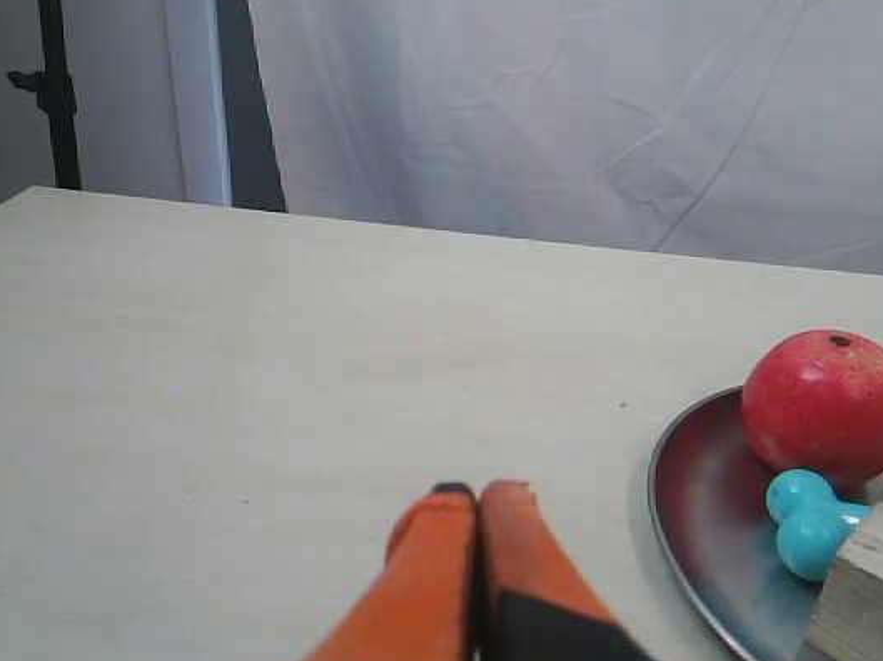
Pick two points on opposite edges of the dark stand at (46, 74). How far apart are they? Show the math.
Actual span ≈ 4.8 cm
Opposite edges: (11, 80), (67, 72)
Span in the image = √((67 - 11)² + (80 - 72)²) = 57 px
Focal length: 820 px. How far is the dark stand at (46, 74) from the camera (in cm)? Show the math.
Depth = focal length · actual span / span in the image = 820 · 4.8 / 57 = 69.1 cm
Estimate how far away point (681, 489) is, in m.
0.420
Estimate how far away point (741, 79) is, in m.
0.761
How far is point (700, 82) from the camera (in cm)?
76.7
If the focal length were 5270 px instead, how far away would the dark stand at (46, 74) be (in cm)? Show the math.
Depth = focal length · actual span / span in the image = 5270 · 4.8 / 57 = 443.8 cm
